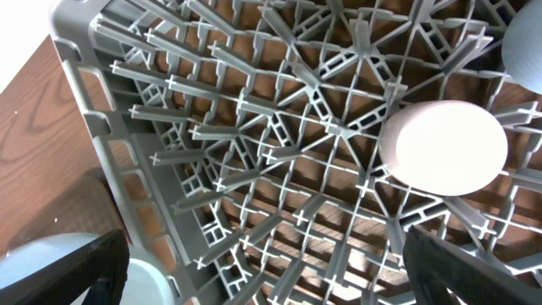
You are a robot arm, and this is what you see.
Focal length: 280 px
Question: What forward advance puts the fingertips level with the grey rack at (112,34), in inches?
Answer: Approx. 11.8 inches

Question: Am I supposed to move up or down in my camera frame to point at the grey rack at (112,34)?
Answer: Up

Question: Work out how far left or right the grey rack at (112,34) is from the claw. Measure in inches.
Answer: 7.8 inches to the left

